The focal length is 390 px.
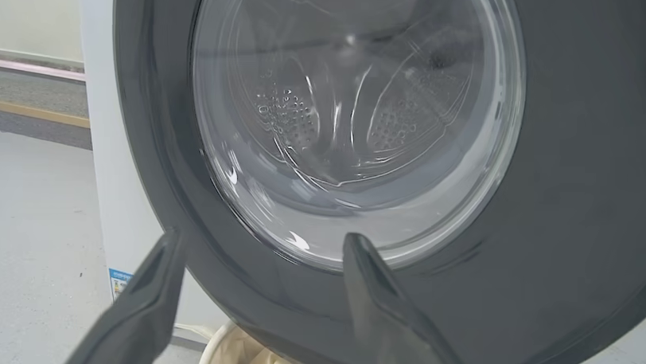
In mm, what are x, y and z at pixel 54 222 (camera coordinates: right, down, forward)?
(-664, 101, 898)

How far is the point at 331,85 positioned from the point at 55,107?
1165 millimetres

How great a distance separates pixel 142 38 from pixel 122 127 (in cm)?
12.8

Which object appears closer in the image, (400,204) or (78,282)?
(400,204)

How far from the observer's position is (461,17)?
0.393 meters

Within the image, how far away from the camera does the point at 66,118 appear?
116.4 cm

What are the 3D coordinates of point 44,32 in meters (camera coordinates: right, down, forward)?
(-1.010, -0.549, 1.334)

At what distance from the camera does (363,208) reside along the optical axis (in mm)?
491

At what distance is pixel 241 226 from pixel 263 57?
0.643 ft

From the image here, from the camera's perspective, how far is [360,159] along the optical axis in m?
0.477

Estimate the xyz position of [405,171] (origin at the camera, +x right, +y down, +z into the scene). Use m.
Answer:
(0.094, -0.010, 0.470)

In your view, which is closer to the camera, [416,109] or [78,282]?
[416,109]

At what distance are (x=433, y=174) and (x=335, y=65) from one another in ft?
0.535

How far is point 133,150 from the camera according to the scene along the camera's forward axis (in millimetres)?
443

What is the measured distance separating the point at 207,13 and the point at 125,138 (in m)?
0.186

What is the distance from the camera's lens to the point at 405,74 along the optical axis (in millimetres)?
428

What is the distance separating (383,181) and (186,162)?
0.234 meters

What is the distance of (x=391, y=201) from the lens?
485 mm

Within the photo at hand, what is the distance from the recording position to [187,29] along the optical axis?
404mm

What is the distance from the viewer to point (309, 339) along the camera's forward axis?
1.265ft
